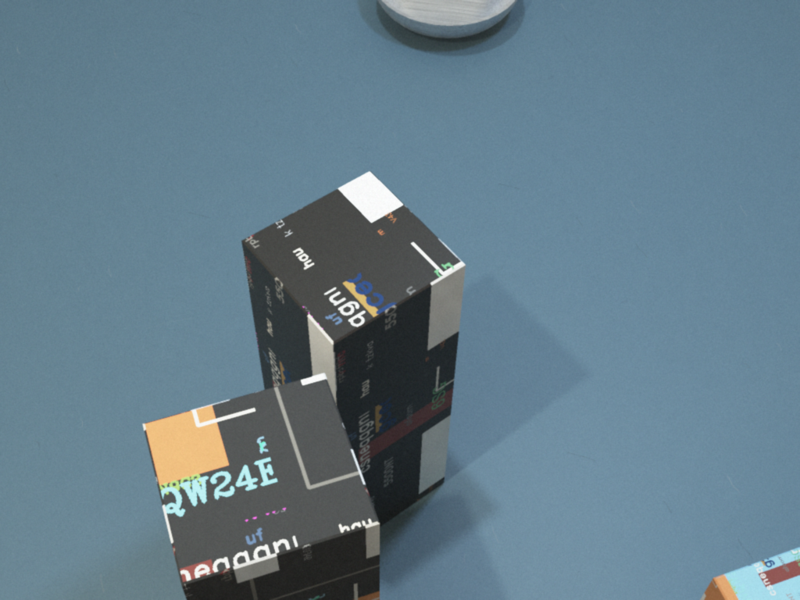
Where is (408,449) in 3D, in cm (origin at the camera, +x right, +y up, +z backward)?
(0.5, -7.6, -56.3)

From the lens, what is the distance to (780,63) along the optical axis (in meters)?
0.846

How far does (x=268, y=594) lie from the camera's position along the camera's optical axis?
412 millimetres

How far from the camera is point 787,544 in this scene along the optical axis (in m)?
0.608

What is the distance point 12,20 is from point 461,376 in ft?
1.548

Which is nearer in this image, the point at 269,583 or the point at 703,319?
the point at 269,583

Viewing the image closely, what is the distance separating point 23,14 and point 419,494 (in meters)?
0.518

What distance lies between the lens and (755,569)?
49.9 centimetres

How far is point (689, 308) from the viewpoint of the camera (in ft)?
2.312

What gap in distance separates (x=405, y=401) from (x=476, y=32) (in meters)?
0.403

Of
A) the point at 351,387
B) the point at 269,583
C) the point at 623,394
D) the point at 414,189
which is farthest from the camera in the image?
the point at 414,189

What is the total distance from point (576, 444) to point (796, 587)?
0.566ft

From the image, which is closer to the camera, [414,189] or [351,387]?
[351,387]

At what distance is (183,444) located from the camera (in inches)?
16.27

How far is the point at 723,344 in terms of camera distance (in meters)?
0.688

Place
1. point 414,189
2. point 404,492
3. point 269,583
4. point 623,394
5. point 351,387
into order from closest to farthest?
point 269,583 < point 351,387 < point 404,492 < point 623,394 < point 414,189

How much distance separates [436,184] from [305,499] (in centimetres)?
40.0

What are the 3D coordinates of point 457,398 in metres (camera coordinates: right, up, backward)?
(0.034, -0.059, -0.662)

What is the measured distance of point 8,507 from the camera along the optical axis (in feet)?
2.016

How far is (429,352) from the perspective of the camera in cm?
50.4

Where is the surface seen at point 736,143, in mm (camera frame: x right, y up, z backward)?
(242, 112, -794)

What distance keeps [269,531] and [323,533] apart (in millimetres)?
19
